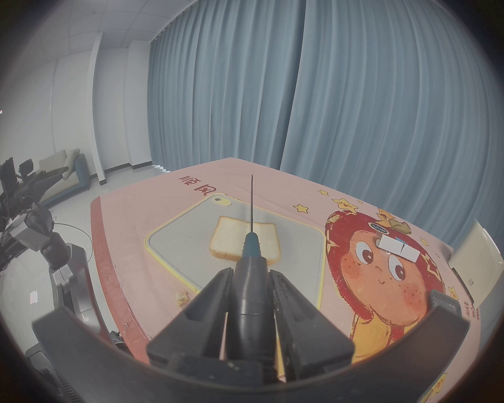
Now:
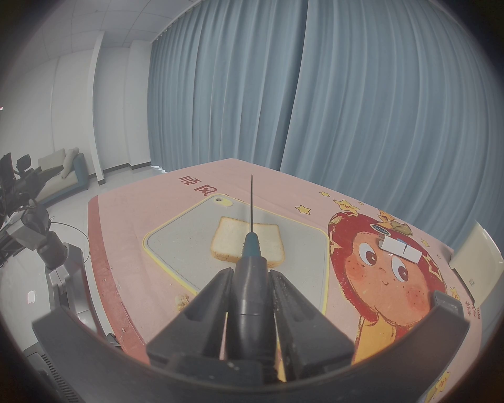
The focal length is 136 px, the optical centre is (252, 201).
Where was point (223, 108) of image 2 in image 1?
[223, 107]
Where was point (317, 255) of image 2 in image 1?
[313, 254]
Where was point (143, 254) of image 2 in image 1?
[145, 253]
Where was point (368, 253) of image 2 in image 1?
[364, 251]
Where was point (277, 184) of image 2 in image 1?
[276, 183]
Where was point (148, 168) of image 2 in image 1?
[149, 168]
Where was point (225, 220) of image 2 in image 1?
[224, 219]
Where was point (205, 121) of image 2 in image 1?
[205, 120]
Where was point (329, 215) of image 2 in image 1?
[327, 214]
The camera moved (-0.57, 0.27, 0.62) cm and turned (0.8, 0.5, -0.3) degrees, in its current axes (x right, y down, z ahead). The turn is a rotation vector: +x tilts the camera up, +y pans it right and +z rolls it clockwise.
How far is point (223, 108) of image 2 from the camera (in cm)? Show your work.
In image 1: (223, 107)
Lens distortion: too large to triangulate
Depth by eye: about 111.7 cm
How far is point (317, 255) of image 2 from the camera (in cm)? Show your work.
In image 1: (313, 254)
Lens distortion: too large to triangulate
Depth by eye: about 18.5 cm
